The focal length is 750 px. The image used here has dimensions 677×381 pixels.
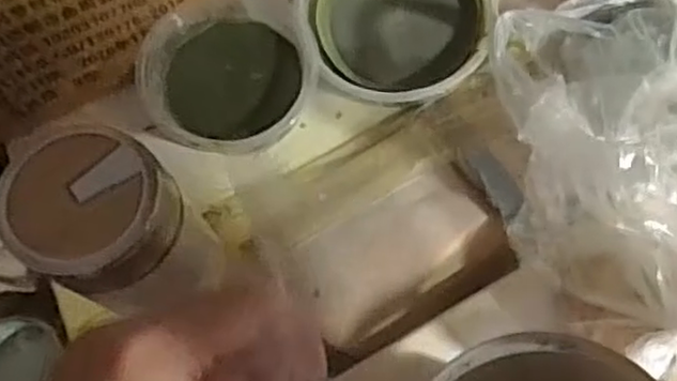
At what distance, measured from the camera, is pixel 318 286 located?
493 millimetres

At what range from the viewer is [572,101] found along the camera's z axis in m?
0.478

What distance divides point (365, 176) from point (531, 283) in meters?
0.133

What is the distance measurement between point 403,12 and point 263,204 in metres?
0.166

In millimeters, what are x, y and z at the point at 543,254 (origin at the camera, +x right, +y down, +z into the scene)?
(127, 40, 453)

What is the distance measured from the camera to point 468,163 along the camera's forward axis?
1.616ft

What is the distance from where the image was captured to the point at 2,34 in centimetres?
45.9

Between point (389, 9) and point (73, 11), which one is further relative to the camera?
point (389, 9)

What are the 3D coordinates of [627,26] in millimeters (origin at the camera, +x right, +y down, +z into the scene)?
(196, -111, 481)

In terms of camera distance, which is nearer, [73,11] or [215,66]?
[73,11]

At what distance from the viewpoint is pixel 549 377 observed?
1.255 feet

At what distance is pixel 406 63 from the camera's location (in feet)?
1.679

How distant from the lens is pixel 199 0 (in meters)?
0.509

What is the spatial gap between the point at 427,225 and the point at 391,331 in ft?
0.247

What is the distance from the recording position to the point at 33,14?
1.500 ft

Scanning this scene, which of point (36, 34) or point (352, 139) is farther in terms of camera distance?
point (352, 139)

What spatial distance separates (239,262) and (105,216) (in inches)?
7.59

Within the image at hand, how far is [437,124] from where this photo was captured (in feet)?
1.694

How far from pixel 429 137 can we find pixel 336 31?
9.9 cm

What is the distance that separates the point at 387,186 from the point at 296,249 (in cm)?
7.4

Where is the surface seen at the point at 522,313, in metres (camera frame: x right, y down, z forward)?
(0.119, 0.080, 0.478)
